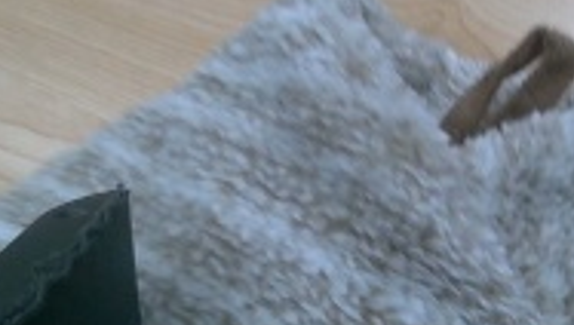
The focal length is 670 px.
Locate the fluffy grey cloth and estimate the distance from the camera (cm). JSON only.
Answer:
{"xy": [342, 320], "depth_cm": 9.9}

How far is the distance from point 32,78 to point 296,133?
3.51 inches

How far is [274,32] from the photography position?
0.14 meters

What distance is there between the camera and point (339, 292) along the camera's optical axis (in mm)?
102

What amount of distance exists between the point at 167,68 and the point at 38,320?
4.49 inches

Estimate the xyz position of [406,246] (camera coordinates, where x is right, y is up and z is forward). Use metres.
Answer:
(0.019, -0.013, 0.105)

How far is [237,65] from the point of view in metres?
0.14

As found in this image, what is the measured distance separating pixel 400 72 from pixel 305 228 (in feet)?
0.14

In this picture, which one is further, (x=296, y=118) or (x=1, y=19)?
(x=1, y=19)

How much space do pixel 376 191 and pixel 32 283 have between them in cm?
5.8

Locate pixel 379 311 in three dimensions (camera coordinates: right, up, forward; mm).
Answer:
(14, -23, 99)

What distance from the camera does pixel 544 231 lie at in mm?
106

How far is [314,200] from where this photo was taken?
113 mm

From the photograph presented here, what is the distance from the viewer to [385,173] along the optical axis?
0.367 feet

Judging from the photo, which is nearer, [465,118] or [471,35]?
[465,118]

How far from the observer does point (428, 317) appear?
0.322 ft

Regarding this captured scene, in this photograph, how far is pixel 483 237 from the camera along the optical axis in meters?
0.10

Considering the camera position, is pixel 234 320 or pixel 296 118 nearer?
pixel 234 320
